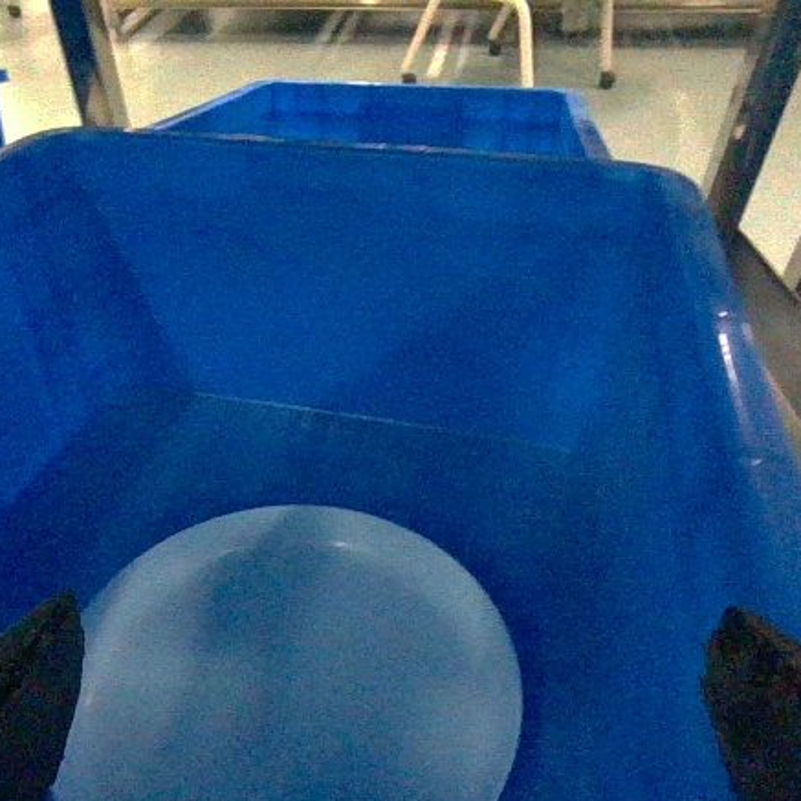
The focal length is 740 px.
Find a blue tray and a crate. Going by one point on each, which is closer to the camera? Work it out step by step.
Blue tray: pixel (471, 118), depth ≈ 76.6 cm
Crate: pixel (109, 340), depth ≈ 45.0 cm
Compare the depths: 45.0 < 76.6
Answer: crate
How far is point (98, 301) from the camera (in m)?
0.44
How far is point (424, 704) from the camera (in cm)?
30.1
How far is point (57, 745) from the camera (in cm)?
9.4
